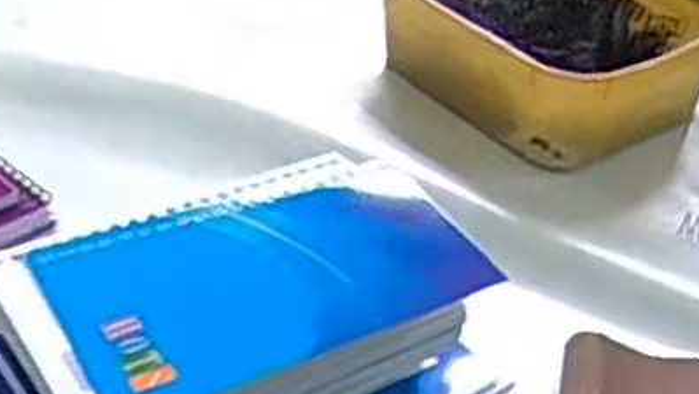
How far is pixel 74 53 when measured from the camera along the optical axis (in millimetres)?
762

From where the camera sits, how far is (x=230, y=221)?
404 mm

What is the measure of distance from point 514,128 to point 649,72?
87mm

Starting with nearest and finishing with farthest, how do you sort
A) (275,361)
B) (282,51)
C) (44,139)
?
(275,361) → (44,139) → (282,51)

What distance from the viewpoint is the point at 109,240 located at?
0.393m

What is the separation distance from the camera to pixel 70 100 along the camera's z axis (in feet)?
2.355

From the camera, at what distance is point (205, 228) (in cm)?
40.2

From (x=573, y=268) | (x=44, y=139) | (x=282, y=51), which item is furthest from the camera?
(x=282, y=51)

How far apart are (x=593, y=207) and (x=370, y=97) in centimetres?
16.5

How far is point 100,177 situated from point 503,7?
0.858 ft

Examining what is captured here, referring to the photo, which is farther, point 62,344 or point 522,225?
point 522,225

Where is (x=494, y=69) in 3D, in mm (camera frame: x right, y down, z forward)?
(84, -74, 690)

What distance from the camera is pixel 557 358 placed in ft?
1.861

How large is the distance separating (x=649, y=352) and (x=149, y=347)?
0.976 feet

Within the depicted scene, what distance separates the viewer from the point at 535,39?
0.728 metres

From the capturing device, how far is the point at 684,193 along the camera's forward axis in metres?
0.689

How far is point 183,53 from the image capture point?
76.6 centimetres

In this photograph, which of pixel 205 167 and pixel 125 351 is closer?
pixel 125 351

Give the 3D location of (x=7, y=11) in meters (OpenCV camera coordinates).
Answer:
(-0.220, -0.120, 0.808)

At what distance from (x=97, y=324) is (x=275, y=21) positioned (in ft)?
1.579

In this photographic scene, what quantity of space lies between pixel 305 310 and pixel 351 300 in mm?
14

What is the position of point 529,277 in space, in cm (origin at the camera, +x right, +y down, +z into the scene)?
(9.5, 4.2, 62.4)

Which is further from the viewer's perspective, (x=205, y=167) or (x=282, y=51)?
(x=282, y=51)
